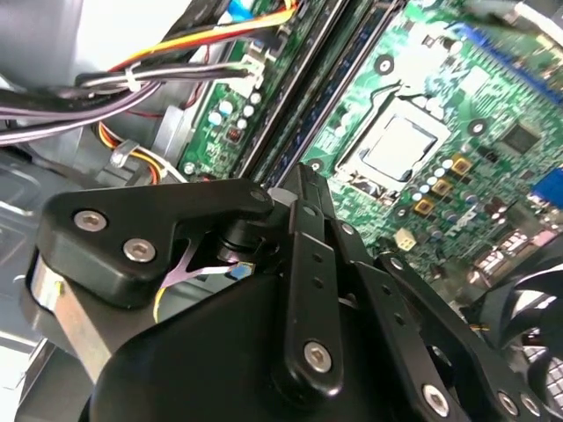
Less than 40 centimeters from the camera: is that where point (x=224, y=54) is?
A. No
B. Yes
B. Yes
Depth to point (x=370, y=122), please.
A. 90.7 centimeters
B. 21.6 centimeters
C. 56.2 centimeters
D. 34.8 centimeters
B. 21.6 centimeters
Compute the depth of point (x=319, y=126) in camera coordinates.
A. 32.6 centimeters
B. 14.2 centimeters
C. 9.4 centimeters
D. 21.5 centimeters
D. 21.5 centimeters
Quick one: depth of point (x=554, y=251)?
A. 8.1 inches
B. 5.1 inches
A. 8.1 inches
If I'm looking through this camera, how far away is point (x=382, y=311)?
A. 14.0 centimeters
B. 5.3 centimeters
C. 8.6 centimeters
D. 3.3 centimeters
C. 8.6 centimeters
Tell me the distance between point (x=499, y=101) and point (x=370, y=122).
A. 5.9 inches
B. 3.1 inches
B. 3.1 inches
